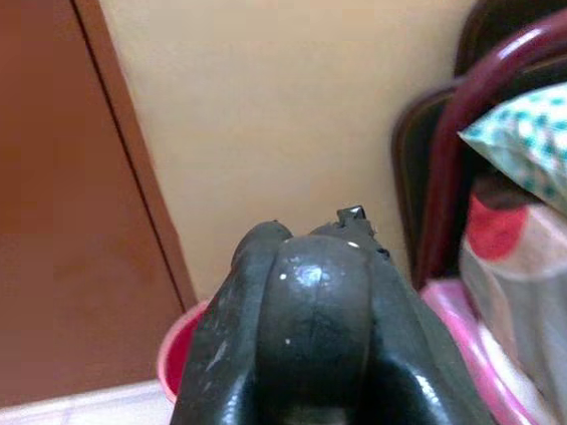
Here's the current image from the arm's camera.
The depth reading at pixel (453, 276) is 707 mm.
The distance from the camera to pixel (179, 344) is 764 mm.
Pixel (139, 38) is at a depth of 603 mm.
